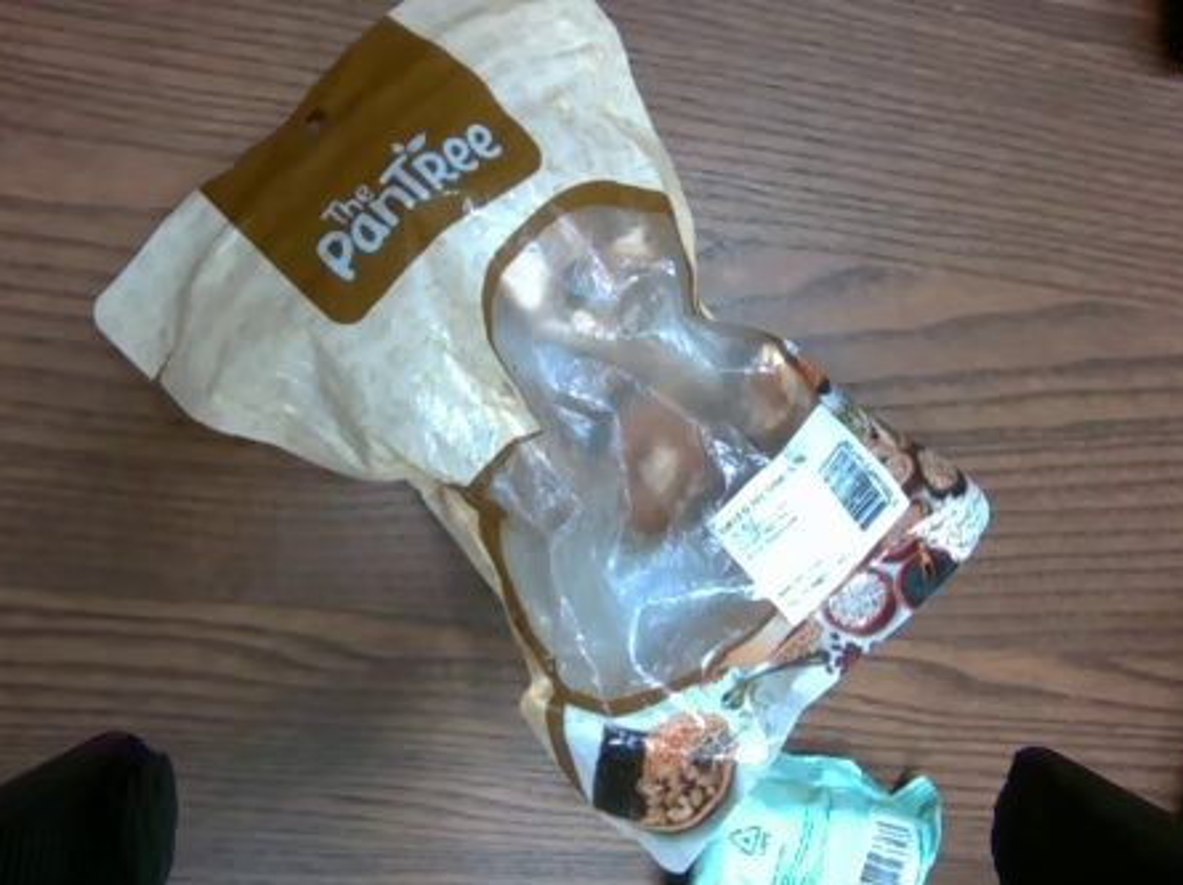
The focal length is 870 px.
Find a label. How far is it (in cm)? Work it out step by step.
Position in the image: (814, 514)
Edges: (750, 574), (870, 454)
Span in pixels = sqrt((870 - 750)^2 + (574 - 454)^2) = 170 px
True span ≈ 4.7 cm
Distance = focal length * true span / span in pixels = 870 * 4.7 / 170 = 24.1 cm
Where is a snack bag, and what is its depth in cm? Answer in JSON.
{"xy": [405, 306], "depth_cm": 19.9}
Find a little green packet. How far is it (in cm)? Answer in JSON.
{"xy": [820, 859], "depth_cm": 25.8}
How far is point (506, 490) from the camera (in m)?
0.210
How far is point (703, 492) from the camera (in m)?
0.230
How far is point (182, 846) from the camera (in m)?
0.247
